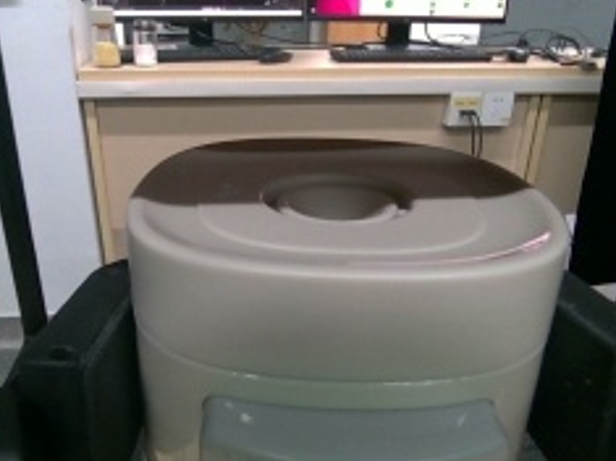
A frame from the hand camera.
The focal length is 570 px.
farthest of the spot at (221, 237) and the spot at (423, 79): The spot at (423, 79).
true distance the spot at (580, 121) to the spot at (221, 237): 1.80 m.
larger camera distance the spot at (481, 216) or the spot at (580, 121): The spot at (580, 121).
